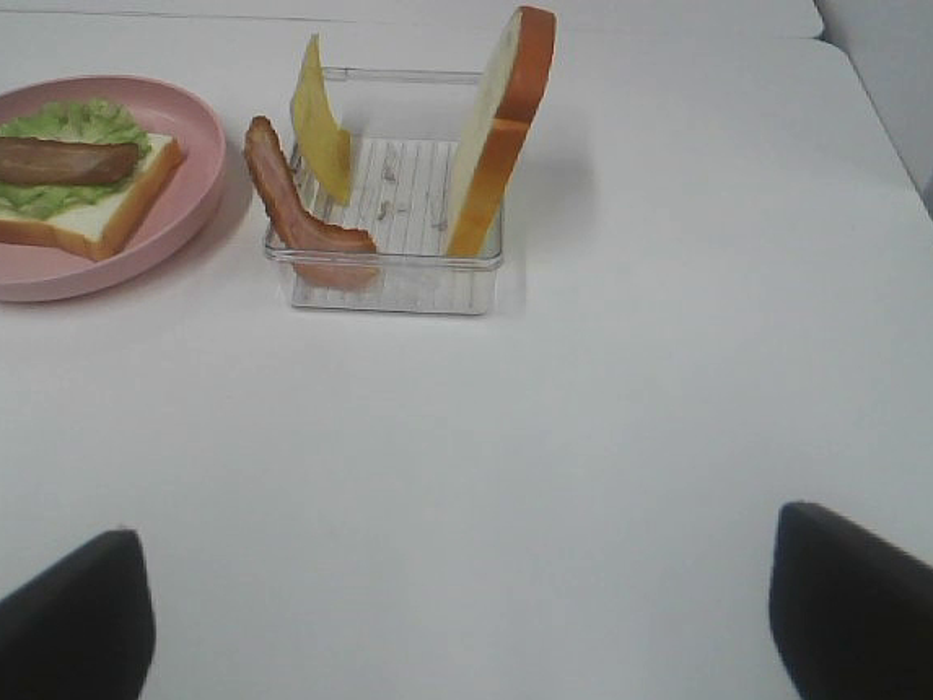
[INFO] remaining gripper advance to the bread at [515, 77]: 33.8 centimetres
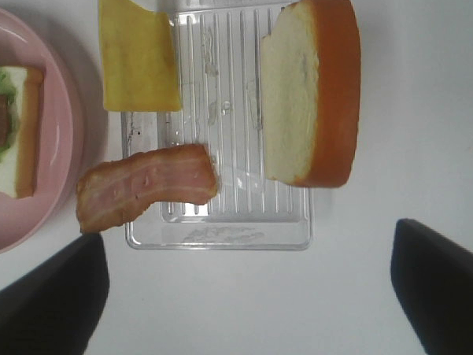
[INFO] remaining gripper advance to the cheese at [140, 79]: 19.1 centimetres
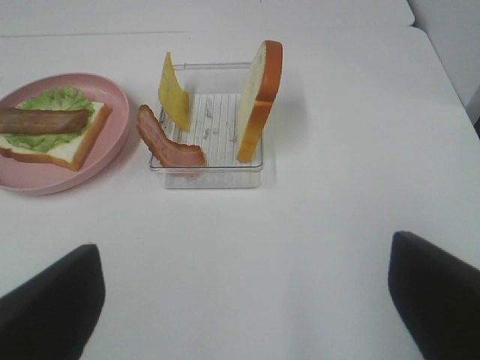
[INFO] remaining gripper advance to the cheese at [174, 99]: 41.9 centimetres
